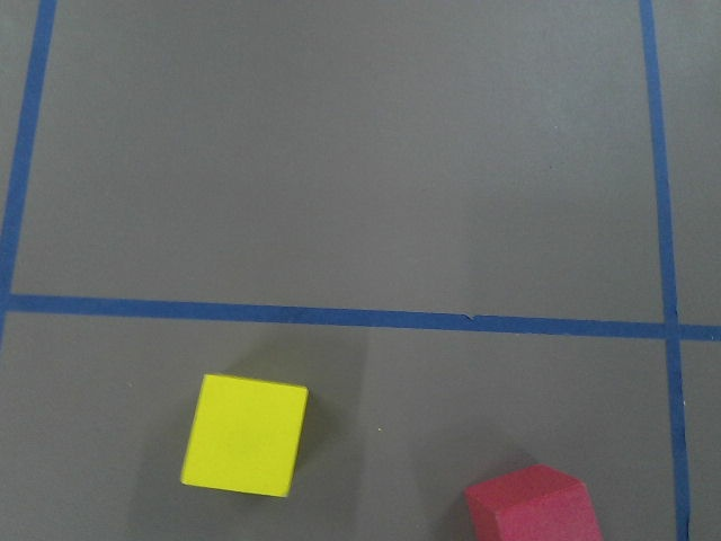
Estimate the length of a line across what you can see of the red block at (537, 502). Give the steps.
Actual size ≈ 6.3 cm
Edge pixels: (468, 502), (590, 502)
Apparent size = 590 − 468 = 122 px
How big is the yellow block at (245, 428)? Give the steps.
Actual size ≈ 4.9 cm
Edge pixels: (234, 489), (255, 380)
Apparent size = √((255 − 234)² + (489 − 380)²) = 111 px
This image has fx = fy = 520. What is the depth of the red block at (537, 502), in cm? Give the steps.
Depth = focal length × actual size ÷ apparent size = 520 × 6.3 ÷ 122 = 26.9 cm
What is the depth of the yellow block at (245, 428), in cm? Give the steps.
Depth = focal length × actual size ÷ apparent size = 520 × 4.9 ÷ 111 = 23.0 cm
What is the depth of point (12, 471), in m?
0.270
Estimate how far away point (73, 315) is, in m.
0.285
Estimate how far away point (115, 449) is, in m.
0.277
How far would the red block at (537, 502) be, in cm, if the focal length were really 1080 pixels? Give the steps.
Depth = focal length × actual size ÷ apparent size = 1080 × 6.3 ÷ 122 = 55.8 cm
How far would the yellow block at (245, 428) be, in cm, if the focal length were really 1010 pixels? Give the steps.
Depth = focal length × actual size ÷ apparent size = 1010 × 4.9 ÷ 111 = 44.6 cm
